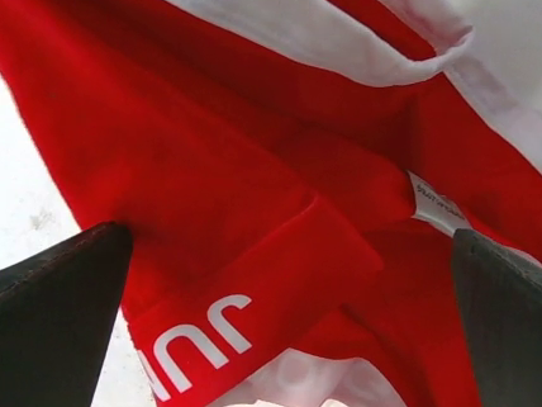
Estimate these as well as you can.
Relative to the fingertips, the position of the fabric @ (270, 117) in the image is higher.
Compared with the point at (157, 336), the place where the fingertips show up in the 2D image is higher.
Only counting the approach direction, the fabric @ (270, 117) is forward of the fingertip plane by 3 centimetres.
